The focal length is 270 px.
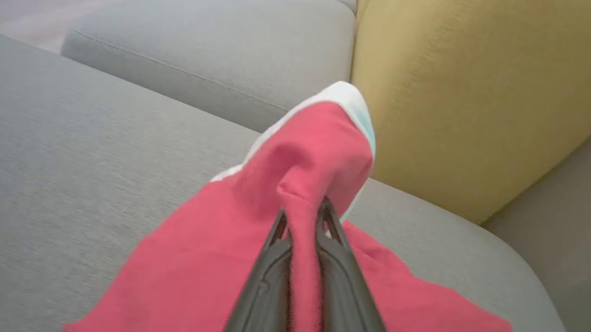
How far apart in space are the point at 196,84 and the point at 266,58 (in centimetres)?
15.7

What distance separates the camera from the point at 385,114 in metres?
0.436

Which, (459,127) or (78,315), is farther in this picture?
(459,127)

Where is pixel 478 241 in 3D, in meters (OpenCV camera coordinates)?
(0.252, 0.104, 0.358)

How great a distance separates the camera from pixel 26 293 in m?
0.158

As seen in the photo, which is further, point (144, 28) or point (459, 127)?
point (144, 28)

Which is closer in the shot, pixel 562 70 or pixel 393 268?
pixel 393 268

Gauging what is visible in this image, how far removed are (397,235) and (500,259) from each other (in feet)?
0.579

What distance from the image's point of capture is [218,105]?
50.6 cm

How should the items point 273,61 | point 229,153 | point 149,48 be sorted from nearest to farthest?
point 229,153, point 149,48, point 273,61

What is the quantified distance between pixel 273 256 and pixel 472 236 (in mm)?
389

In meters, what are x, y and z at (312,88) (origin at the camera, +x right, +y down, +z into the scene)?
(0.034, -0.156, 0.561)

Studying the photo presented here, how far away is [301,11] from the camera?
0.900 m

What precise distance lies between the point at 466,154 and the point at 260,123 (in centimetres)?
34.7

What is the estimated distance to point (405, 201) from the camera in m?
0.371

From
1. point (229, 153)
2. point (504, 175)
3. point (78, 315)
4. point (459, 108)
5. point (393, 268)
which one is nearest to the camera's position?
point (78, 315)

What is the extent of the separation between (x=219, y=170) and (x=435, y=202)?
1.288 ft

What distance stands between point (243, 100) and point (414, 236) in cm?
36.4

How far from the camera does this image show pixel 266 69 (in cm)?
54.3

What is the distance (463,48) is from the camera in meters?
0.341

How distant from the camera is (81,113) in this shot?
286 millimetres

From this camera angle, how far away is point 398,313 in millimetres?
189

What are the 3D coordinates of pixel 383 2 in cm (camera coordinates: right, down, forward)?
(24.9, -46.3, 78.5)
